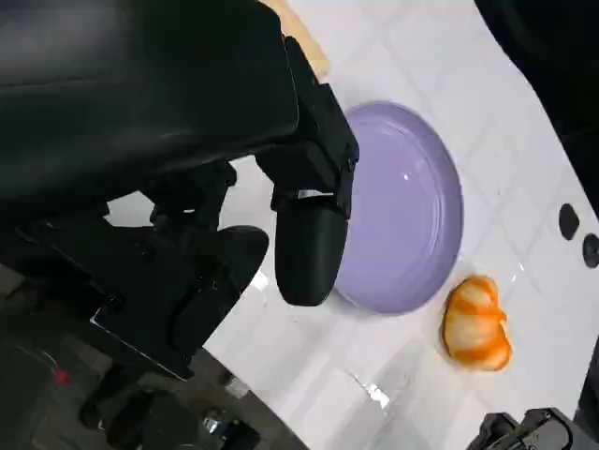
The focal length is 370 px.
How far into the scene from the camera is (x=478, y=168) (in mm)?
453

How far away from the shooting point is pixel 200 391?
1033 millimetres

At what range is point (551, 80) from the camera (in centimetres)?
72.2

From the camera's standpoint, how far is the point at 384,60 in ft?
1.242

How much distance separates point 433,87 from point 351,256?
0.227 m

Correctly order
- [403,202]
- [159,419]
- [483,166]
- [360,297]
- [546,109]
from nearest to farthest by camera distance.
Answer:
[360,297] → [403,202] → [483,166] → [159,419] → [546,109]

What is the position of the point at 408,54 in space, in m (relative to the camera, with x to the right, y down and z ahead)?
(0.113, -0.187, 0.398)

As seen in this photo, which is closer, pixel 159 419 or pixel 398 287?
pixel 398 287

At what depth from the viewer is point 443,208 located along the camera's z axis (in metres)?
0.395

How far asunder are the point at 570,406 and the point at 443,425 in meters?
0.288

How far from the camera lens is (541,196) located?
1.722 feet

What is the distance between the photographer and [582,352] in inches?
22.42

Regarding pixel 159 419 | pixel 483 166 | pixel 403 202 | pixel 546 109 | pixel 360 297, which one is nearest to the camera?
pixel 360 297

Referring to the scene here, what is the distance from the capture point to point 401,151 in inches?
14.84

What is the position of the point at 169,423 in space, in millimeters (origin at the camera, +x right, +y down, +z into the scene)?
(-213, 313, 578)

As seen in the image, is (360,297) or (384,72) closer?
(360,297)

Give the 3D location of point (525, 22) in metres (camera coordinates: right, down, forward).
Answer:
(0.413, -0.382, 0.682)

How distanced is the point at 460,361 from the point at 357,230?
191mm

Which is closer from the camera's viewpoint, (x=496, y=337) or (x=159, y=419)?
(x=496, y=337)

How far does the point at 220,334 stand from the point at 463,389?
0.998ft

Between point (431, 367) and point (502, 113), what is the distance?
338 millimetres

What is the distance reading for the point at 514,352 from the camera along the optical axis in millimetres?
474

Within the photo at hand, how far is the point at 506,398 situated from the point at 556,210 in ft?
0.930
